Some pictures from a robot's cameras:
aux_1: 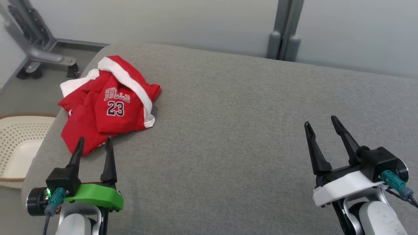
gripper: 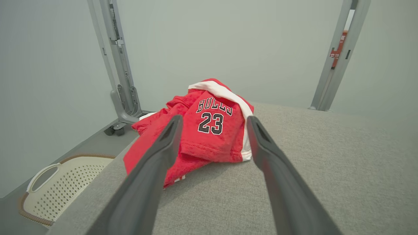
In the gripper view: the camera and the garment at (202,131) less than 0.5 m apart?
yes
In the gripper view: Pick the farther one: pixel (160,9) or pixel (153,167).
pixel (160,9)
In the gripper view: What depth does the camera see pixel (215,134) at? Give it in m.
0.238
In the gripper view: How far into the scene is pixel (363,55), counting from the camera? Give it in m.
0.580
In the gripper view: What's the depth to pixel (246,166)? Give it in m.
0.263
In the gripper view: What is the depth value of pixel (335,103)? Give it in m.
0.690
